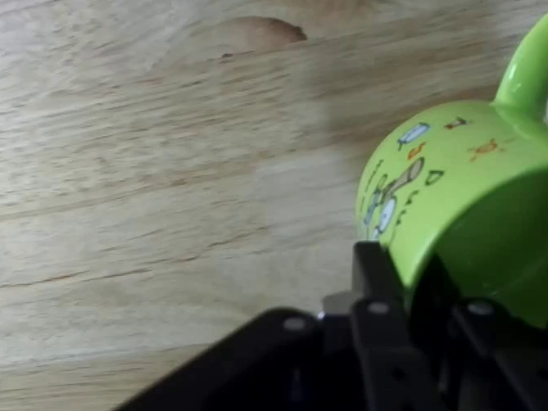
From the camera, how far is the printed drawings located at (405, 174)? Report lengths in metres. 0.180 m
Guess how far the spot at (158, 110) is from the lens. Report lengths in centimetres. 29.3 cm
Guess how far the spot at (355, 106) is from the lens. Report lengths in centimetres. 28.1 cm
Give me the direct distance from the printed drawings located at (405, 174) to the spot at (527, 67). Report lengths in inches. 2.2 in
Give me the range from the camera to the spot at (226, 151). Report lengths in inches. 11.7 in
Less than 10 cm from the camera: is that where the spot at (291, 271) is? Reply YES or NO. NO
